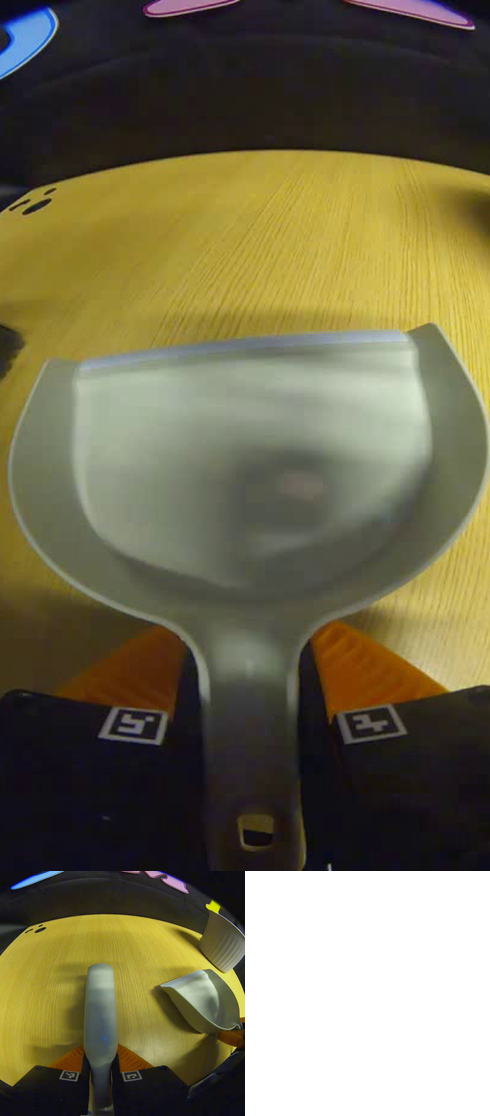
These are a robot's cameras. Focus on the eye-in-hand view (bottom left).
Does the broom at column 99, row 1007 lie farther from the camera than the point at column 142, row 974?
No
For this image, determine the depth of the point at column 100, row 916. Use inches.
About 14.1 in.
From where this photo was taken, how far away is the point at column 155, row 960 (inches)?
Somewhere near 9.3 in.
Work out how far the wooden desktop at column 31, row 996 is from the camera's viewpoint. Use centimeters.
Looks like 14.7 cm.
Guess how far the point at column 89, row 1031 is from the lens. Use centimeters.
About 10.5 cm from the camera.
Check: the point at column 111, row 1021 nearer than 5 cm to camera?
No
